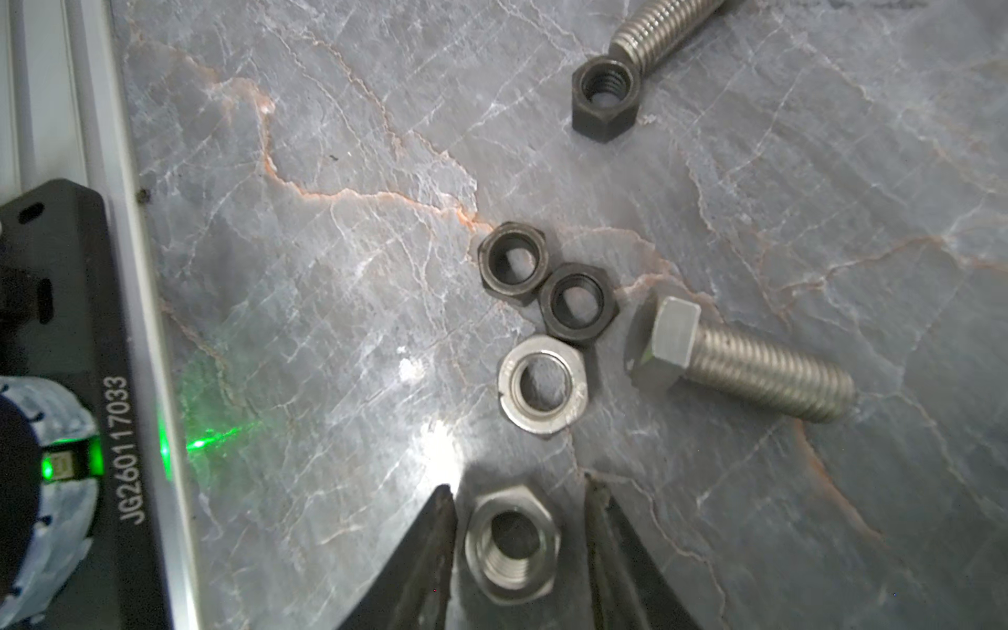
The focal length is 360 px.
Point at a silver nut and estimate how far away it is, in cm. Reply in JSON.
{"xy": [512, 580], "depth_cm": 9.1}
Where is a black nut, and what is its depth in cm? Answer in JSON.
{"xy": [604, 82], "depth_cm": 11.6}
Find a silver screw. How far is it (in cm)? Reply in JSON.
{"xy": [677, 346], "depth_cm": 8.1}
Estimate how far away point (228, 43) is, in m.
0.151
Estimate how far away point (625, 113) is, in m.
0.110
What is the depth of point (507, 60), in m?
0.130
